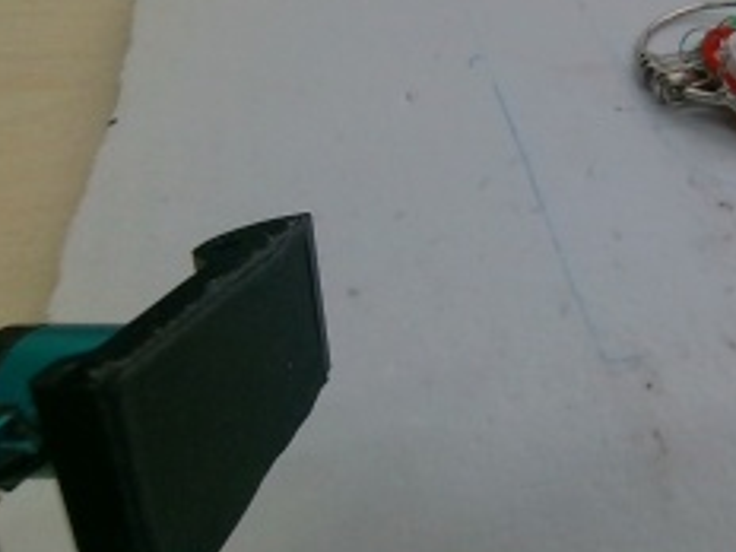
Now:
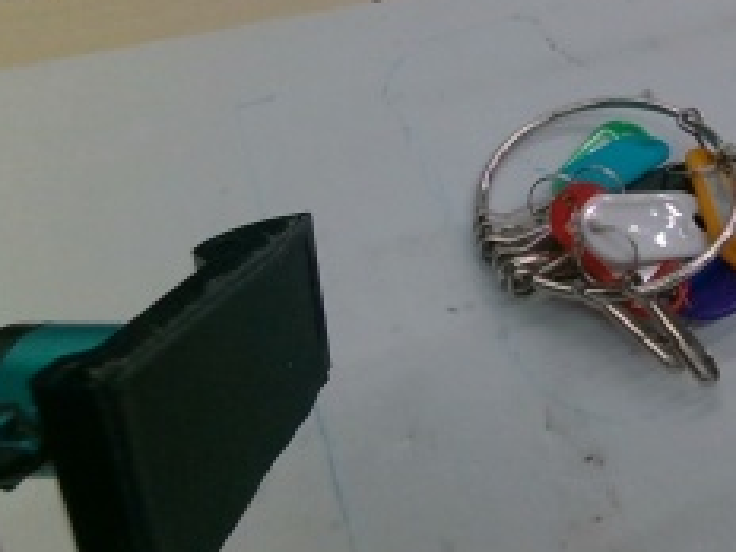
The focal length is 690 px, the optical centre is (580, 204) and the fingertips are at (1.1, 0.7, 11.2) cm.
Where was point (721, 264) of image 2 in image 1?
out of view
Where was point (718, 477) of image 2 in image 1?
out of view
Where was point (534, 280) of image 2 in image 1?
[685, 90]
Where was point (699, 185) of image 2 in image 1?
out of view
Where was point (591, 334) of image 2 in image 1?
[725, 138]
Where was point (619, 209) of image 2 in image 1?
out of view
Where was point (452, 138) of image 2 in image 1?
[618, 12]
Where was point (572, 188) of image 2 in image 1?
[719, 29]
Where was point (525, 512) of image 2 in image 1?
[673, 225]
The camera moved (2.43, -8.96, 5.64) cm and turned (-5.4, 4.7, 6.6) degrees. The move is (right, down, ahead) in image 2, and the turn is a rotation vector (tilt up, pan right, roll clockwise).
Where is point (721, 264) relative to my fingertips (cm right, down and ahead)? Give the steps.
Same point in image 1: out of view, so can't triangulate
Depth ≈ 20.4 cm
Right of the camera = (x - centre x) * depth / focal length = (721 - 580) * 20.4 / 690 = 4.2 cm
Down from the camera = (y - centre y) * depth / focal length = (264 - 204) * 20.4 / 690 = 1.8 cm
Offset = (right, down, depth) - fingertips = (4.2, 1.8, 20.4) - (1.1, 0.7, 11.2) = (3.1, 1.1, 9.2) cm
Between the fingers? no
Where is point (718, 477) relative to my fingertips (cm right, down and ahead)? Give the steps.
Same point in image 1: out of view, so can't triangulate
Depth ≈ 17.2 cm
Right of the camera = (x - centre x) * depth / focal length = (718 - 580) * 17.2 / 690 = 3.4 cm
Down from the camera = (y - centre y) * depth / focal length = (477 - 204) * 17.2 / 690 = 6.8 cm
Offset = (right, down, depth) - fingertips = (3.4, 6.8, 17.2) - (1.1, 0.7, 11.2) = (2.3, 6.1, 6.0) cm
Between the fingers? no
